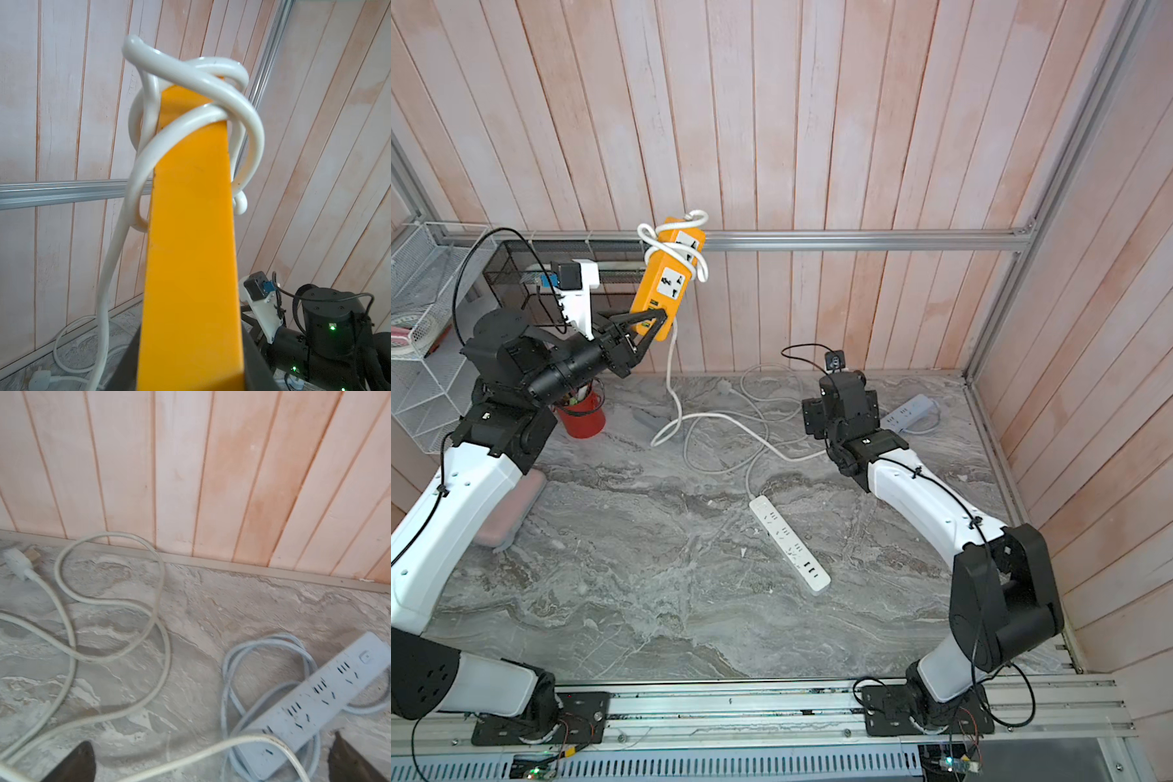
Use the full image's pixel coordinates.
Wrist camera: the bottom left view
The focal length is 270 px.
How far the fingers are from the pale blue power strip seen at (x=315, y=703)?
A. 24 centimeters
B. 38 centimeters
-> A
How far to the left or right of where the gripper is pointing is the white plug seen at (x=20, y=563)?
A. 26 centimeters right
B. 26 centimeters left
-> B
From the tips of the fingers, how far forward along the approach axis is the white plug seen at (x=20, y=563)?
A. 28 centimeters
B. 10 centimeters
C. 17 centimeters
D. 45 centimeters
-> A
